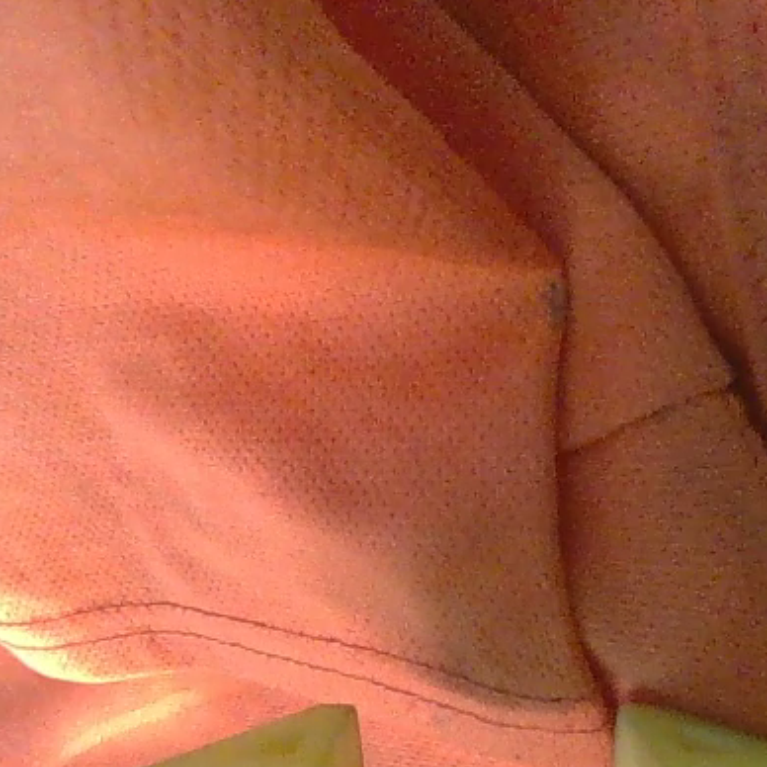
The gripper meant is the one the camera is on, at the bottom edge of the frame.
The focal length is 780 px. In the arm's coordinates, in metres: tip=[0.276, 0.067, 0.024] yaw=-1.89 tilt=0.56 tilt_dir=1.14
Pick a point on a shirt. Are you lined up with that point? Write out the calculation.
Shirt: at (236, 331)
Going straight down, the gripper lands at: (516, 709)
Error right in the image ≈ -0.040 m
Error up in the image ≈ 0.045 m
Image right, in the arm's axes = (cos(yaw), sin(yaw)) = (cos(-1.89), sin(-1.89)) = (-0.314, -0.949)
Image up, in the arm's axes = (-sin(yaw), cos(yaw)) = (0.949, -0.314)
Move = error right × image right + error up × image up = -0.040 × (-0.314, -0.949) + 0.045 × (0.949, -0.314) = (0.055, 0.024) m
Goal = tip + move = (0.276, 0.067) + (0.055, 0.024) = (0.331, 0.091) m
Length of the move = √(0.055² + 0.024²) = 0.060 m
Lined up (within 0.02 m)? 0.060 ≥ 0.02, so no
